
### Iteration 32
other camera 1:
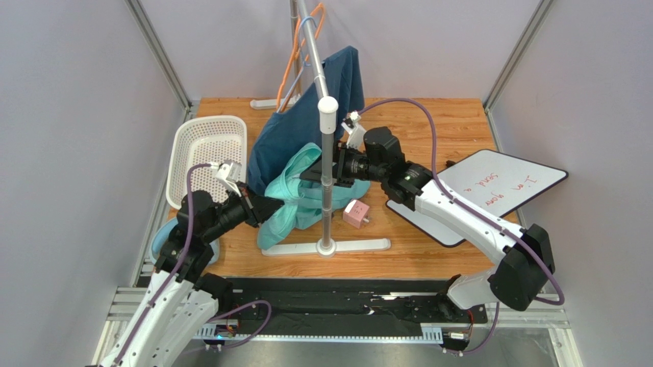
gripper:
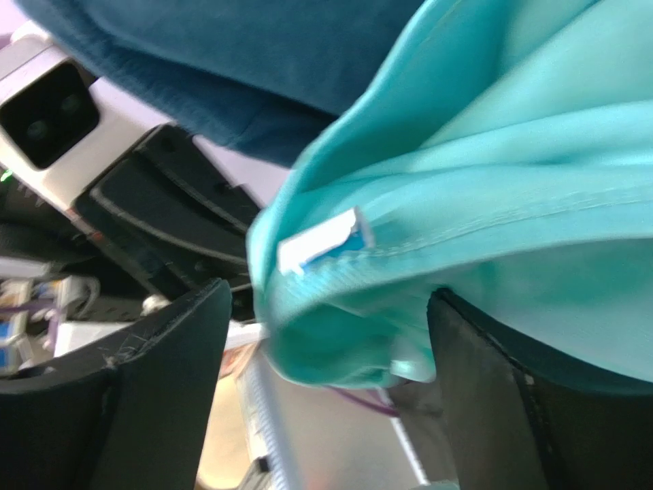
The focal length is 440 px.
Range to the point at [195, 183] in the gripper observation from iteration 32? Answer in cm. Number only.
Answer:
20.5

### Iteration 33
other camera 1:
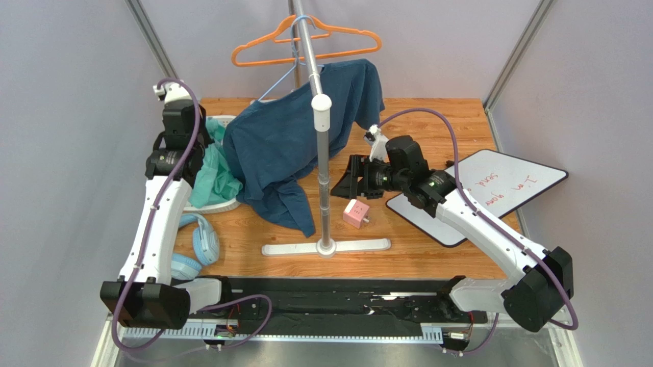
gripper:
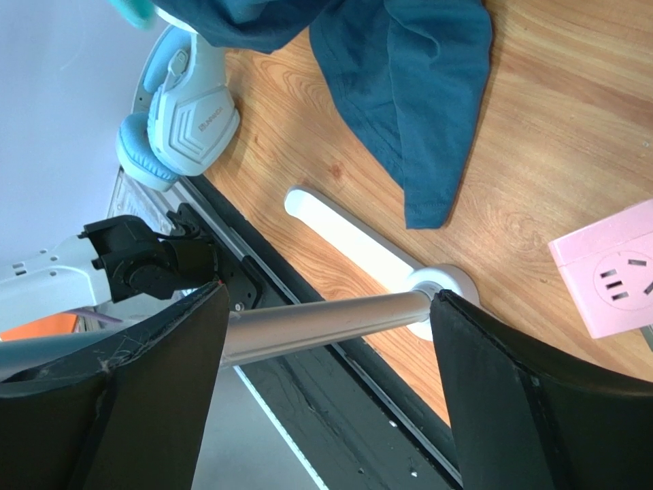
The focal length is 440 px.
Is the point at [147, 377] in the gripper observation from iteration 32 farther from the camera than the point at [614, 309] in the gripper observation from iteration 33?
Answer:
no
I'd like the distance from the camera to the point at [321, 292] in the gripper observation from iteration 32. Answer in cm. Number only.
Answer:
13.1
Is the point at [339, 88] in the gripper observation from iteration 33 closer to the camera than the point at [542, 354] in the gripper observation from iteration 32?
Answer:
no
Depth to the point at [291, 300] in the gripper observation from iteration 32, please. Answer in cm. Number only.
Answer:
13.7
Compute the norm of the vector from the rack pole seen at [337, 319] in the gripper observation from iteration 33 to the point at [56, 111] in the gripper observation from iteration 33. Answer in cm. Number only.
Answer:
61.9
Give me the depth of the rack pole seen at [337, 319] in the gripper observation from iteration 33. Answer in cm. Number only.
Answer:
23.6
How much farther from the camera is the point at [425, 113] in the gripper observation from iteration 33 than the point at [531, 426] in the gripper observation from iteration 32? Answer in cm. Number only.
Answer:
27.1
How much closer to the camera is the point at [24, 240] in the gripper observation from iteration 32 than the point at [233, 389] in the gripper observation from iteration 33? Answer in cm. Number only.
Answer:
29.8
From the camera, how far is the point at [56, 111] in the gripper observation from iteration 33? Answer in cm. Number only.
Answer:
64.0
